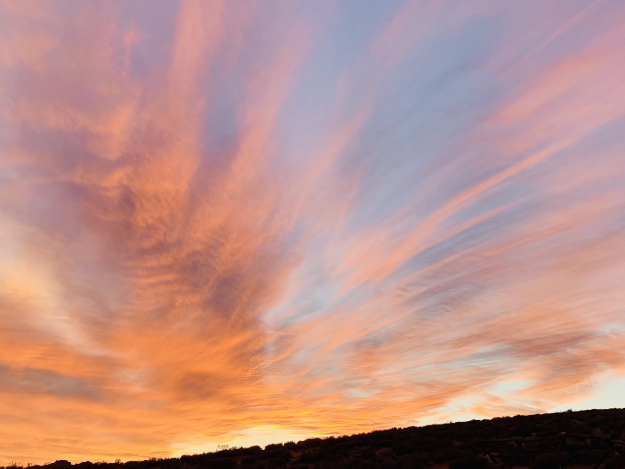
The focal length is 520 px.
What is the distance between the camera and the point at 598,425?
34.4 m

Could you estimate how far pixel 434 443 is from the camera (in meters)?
28.8

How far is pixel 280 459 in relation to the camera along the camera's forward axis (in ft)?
94.7

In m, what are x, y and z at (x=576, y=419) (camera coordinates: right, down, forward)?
(19.83, 14.20, 40.23)

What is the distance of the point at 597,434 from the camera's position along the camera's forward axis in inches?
1159

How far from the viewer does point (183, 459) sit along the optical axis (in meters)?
36.2

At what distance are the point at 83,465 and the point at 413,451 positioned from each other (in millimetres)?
30031

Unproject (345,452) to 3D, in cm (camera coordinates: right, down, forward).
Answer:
(184, 1274, 2944)

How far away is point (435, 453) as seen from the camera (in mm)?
25077

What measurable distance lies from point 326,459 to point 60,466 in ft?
87.6

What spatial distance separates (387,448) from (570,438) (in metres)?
10.3

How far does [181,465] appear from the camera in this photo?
108ft

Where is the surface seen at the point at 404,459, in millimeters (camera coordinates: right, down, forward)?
(4035, 10080, 22789)

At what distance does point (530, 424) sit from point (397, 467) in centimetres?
2098

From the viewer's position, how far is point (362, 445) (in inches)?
1258

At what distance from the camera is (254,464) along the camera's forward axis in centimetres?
2708
